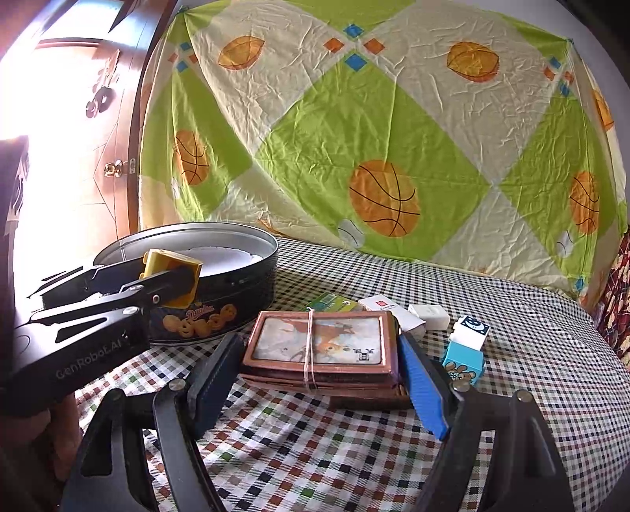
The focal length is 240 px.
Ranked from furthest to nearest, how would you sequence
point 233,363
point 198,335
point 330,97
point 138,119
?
point 138,119
point 330,97
point 198,335
point 233,363

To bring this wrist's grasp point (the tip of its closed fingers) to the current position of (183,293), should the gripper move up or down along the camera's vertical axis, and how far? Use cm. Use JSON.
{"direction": "up", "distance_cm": 2.3}

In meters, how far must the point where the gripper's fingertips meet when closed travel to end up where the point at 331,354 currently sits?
0.028

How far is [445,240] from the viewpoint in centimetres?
46.8

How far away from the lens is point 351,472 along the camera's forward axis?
0.364 ft

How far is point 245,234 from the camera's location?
1.326ft

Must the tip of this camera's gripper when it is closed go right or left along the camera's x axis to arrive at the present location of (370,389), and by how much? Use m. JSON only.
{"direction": "right", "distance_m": 0.022}

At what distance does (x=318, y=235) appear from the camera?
56.2cm

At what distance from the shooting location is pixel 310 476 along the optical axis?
0.107 meters

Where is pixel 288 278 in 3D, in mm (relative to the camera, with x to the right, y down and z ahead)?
(-47, 12, 378)

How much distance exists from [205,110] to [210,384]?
686 mm

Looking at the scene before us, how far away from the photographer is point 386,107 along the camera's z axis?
1.288 feet

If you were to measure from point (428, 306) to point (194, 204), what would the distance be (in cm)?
60.3

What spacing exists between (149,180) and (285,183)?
46.9cm

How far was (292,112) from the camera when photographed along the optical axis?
0.443 meters

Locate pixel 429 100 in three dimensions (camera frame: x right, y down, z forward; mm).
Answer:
(226, -346, 361)

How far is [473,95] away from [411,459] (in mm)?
597

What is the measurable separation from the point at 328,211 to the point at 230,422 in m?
0.461

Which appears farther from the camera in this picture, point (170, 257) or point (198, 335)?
point (198, 335)

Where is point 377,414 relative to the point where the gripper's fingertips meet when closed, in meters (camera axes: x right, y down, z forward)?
(0.044, 0.073, 0.029)

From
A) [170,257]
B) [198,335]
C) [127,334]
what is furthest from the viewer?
[198,335]

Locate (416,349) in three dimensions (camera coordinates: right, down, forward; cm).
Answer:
(4.2, 3.4, 9.3)

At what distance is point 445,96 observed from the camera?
0.347m

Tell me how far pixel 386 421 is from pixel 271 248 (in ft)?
0.916

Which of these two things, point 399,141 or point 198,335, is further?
point 399,141

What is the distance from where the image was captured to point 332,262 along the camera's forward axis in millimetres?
470

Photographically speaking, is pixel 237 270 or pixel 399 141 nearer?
pixel 237 270
